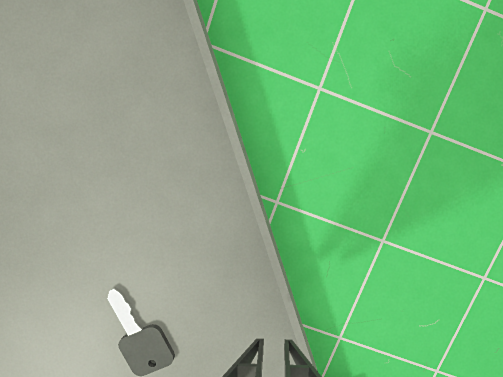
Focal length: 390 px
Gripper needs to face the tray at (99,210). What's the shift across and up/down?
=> left by 80 millimetres, then up by 48 millimetres
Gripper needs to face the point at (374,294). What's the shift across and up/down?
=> right by 48 millimetres, then up by 6 millimetres
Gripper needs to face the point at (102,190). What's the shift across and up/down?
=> left by 78 millimetres, then up by 57 millimetres
